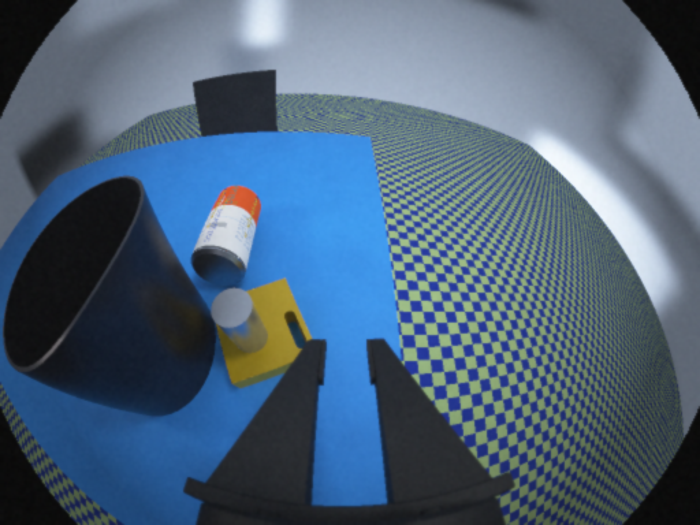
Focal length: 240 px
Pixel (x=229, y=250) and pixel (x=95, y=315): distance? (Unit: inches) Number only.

6.2

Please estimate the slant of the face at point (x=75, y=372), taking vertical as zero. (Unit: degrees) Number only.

2

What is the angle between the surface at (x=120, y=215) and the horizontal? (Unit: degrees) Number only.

89

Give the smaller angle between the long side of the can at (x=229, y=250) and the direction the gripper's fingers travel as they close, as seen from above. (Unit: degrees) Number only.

85

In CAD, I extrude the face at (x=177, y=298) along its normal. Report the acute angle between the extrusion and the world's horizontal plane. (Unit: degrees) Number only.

2

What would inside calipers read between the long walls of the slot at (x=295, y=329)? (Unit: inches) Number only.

0.4

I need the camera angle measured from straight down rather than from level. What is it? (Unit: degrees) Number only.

40

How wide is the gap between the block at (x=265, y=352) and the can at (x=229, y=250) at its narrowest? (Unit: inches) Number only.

0.9

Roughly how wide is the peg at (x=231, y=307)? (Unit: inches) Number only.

1.3

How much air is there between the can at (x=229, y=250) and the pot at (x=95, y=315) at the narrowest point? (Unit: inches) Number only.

0.4

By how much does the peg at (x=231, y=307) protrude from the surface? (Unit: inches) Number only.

2.3

